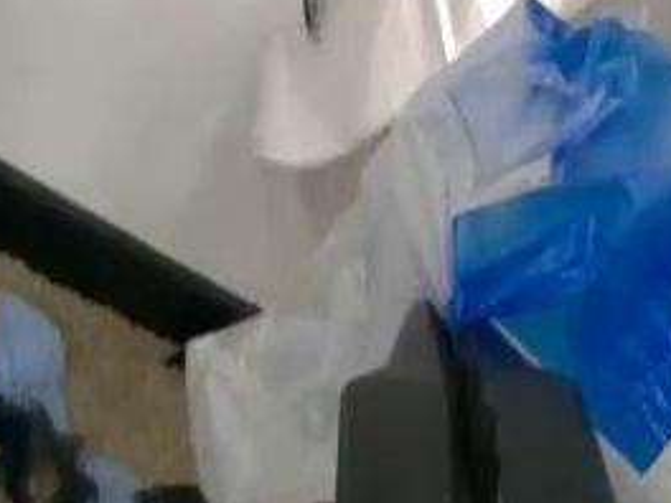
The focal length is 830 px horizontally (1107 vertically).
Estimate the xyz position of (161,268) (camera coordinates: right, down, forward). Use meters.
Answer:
(-0.115, 0.009, 0.565)

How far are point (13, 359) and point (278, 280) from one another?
17.6cm

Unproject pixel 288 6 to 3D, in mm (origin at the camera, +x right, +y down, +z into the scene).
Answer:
(-25, -102, 476)

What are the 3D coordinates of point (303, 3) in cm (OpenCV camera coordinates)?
(-1.5, -9.8, 45.3)

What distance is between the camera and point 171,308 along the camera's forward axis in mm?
580

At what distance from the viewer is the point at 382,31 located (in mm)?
416

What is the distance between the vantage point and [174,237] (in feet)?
1.837

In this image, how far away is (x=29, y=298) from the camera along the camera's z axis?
540 millimetres

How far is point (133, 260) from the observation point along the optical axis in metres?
0.559

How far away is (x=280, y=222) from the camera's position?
55.7 cm

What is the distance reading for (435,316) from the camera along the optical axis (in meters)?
0.135

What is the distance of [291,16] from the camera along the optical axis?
0.463 meters

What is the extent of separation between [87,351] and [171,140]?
122 mm

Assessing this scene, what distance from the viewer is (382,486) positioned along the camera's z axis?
3.87 inches
